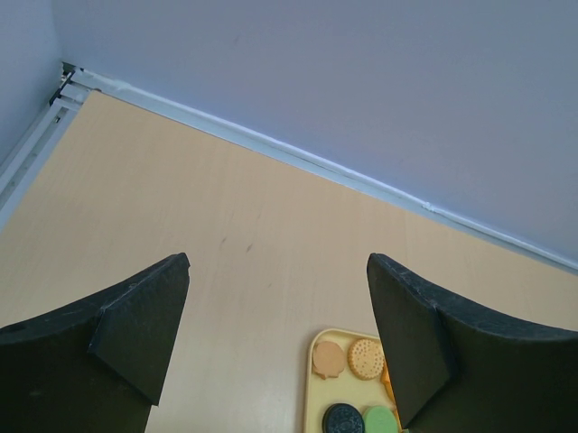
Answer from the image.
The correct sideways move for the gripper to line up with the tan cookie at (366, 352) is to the right.
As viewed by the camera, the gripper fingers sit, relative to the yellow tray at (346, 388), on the left.
